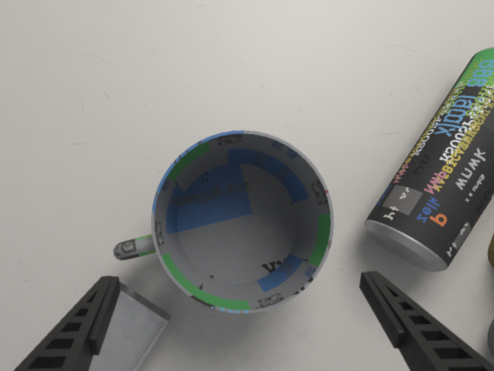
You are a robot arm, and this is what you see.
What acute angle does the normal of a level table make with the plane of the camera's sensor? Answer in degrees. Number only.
83
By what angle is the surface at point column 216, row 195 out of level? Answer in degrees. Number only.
0
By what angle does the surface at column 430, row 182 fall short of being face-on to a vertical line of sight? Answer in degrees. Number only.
34
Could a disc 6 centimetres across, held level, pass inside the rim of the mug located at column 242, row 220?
Yes.
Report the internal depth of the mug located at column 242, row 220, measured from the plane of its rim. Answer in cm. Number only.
7
